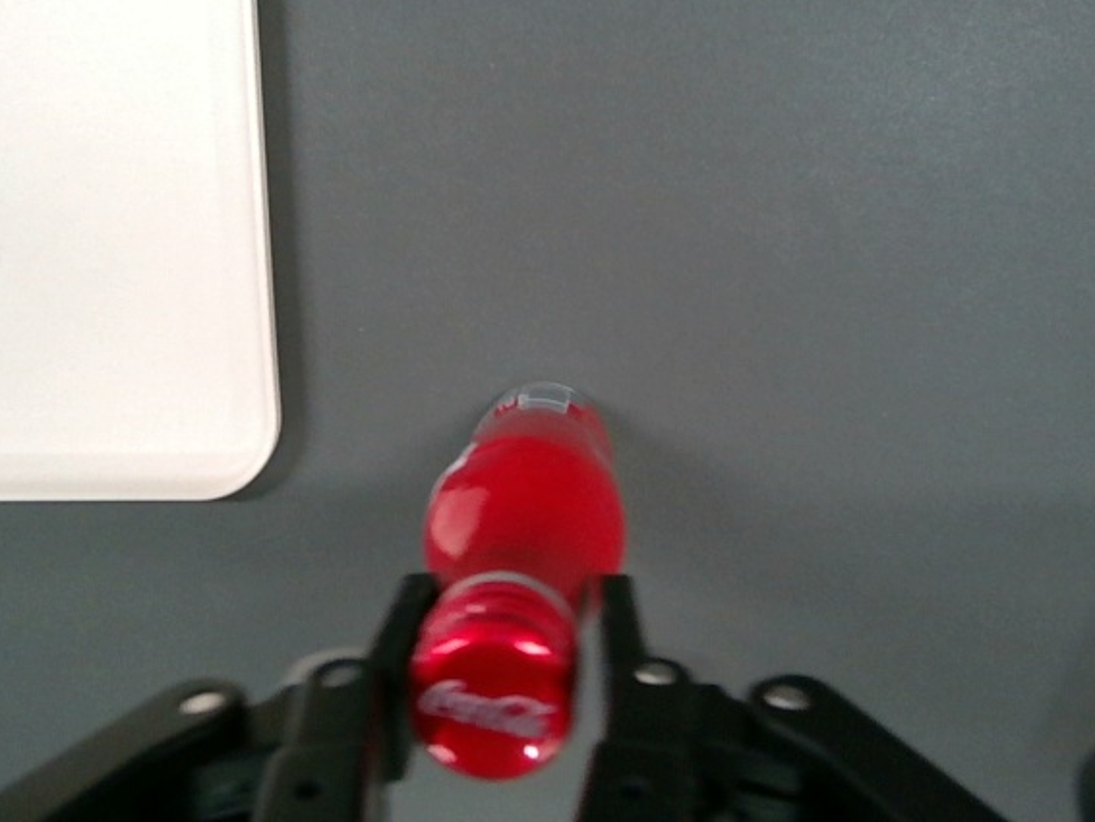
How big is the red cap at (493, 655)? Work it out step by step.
Physical size ≈ 3.1 cm
Endpoints: (493, 575), (493, 778)
Size in pixels = 778 - 575 = 203 px
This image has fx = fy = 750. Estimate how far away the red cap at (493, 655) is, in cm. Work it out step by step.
Distance = focal length * physical size / size in pixels = 750 * 3.1 / 203 = 11.5 cm
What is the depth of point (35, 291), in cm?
29.6
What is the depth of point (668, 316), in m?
0.29
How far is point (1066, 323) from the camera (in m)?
0.28
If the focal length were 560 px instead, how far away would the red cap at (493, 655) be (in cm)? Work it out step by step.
Distance = focal length * physical size / size in pixels = 560 * 3.1 / 203 = 8.6 cm
